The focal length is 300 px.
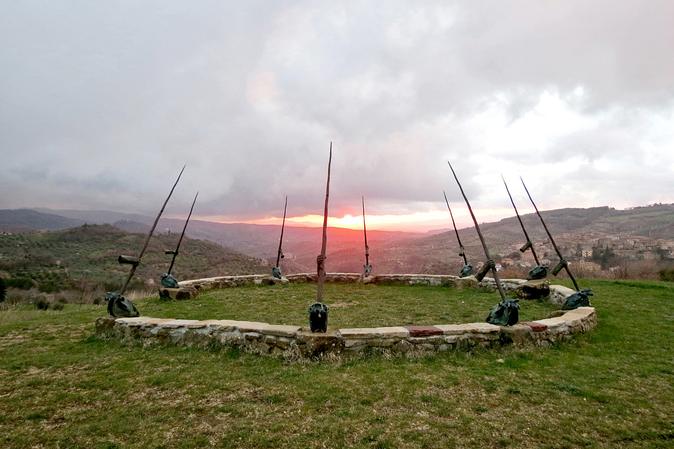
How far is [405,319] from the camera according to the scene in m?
8.30

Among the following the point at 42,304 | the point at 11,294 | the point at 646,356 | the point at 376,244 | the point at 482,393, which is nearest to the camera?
the point at 482,393

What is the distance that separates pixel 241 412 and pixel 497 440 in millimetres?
2858

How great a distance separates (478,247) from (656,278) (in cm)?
2914

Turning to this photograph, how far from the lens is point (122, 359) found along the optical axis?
5.37 metres

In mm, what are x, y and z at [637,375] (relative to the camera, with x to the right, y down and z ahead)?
(4571, 2290, 4574)

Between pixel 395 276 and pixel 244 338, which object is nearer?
pixel 244 338

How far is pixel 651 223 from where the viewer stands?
46.1m

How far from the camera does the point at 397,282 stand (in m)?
15.4

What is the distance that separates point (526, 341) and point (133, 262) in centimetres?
886

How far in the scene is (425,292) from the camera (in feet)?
42.2

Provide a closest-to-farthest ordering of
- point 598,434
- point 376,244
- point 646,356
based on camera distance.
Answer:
1. point 598,434
2. point 646,356
3. point 376,244

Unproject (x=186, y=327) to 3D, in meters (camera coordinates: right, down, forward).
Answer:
(-3.13, 2.15, 6.25)

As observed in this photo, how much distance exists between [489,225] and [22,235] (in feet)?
249

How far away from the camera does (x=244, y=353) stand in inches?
225

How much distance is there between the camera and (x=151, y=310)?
9602mm

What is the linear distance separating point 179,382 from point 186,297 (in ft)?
25.6

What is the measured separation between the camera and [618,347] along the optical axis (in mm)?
5801

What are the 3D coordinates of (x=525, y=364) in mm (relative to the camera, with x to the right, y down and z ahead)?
(3158, 2343, 5043)

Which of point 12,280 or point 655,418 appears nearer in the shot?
point 655,418

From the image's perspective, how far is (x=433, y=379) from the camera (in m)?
4.54

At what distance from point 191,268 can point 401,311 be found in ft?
88.0
